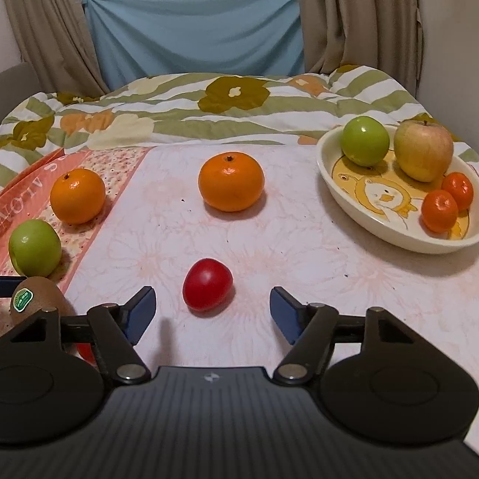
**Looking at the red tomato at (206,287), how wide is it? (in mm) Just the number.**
32

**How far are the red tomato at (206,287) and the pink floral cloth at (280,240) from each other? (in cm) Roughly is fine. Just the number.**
8

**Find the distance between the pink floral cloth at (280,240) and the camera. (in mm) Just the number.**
217

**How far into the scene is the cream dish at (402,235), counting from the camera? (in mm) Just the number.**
161

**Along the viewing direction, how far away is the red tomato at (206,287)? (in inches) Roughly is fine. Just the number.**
7

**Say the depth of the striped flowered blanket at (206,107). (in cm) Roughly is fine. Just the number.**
88

